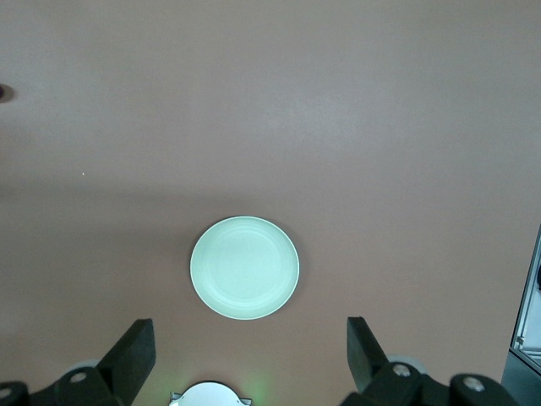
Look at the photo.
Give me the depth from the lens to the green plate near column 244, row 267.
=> 68.9 cm
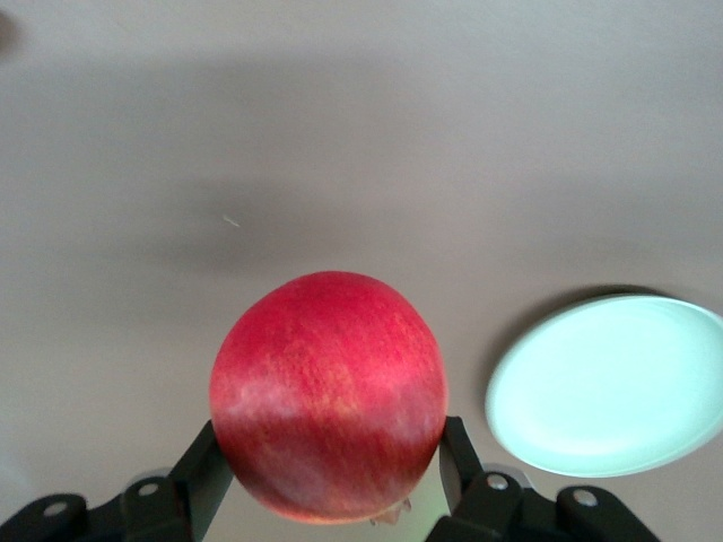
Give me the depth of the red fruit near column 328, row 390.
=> 11.2 cm
